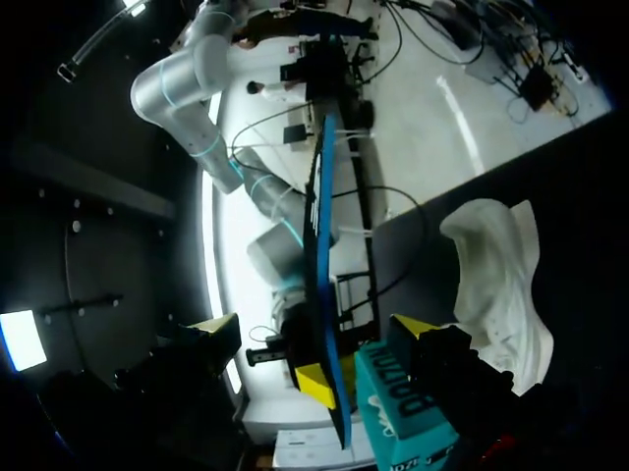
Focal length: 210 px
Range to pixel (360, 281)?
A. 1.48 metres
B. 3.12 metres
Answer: B.
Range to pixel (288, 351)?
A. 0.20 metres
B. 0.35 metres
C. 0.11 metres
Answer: A.
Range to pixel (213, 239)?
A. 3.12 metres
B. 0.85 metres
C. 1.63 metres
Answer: A.
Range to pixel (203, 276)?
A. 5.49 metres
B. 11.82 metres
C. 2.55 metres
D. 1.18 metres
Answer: C.
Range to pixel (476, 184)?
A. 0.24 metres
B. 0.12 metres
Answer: A.
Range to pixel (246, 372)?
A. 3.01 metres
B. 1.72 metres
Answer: A.
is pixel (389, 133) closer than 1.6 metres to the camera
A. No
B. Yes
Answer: A.
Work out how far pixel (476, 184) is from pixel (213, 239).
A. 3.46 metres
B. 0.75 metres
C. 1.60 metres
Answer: A.
